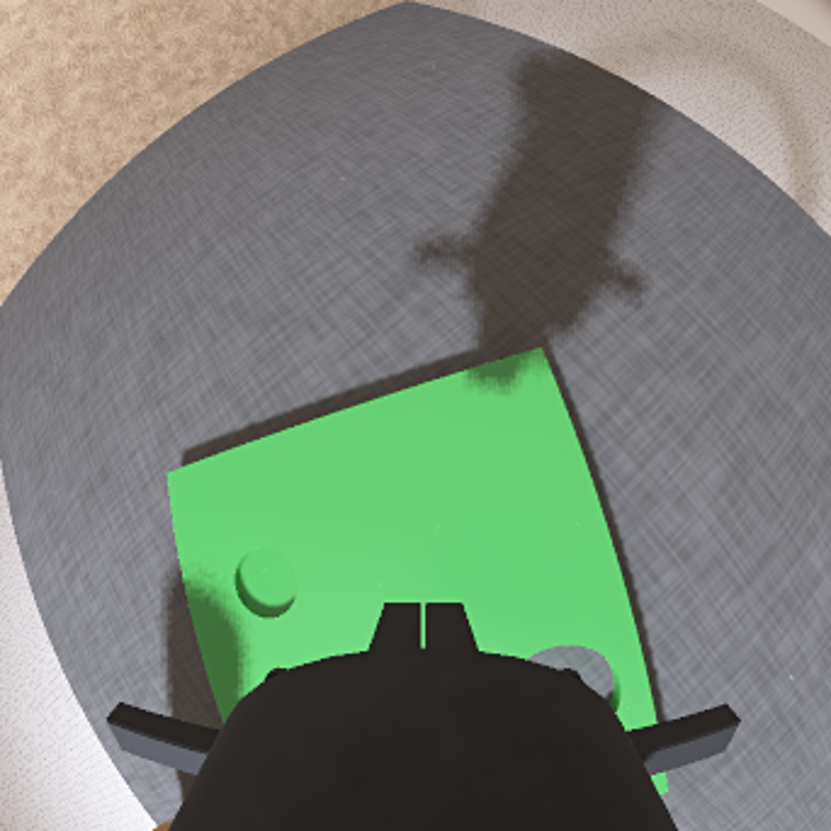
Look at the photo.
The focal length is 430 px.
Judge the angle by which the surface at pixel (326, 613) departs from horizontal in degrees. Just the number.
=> 0
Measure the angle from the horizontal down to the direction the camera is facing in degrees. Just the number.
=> 71
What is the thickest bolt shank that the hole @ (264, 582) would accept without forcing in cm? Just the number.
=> 3
